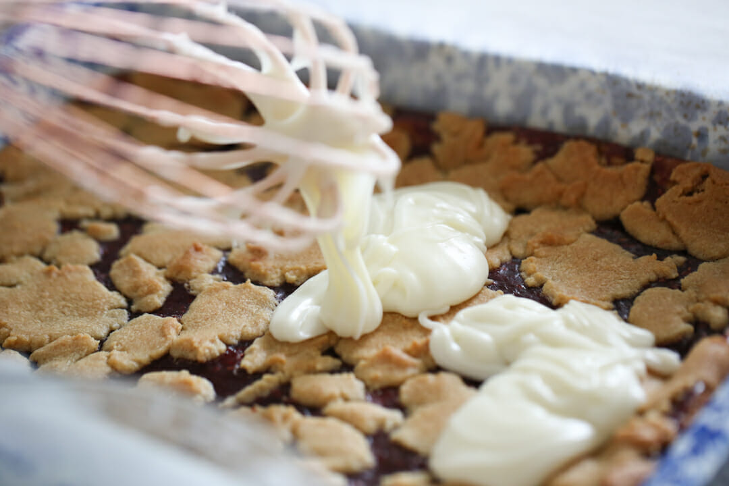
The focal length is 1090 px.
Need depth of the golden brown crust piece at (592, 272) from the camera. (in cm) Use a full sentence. From where the picture was taken, the golden brown crust piece at (592, 272) is about 33.7 cm away.
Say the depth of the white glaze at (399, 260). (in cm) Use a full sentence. The depth of the white glaze at (399, 260) is 33.0 cm.
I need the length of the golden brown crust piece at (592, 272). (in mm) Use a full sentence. A ruler laid along the golden brown crust piece at (592, 272) would read about 48 mm.
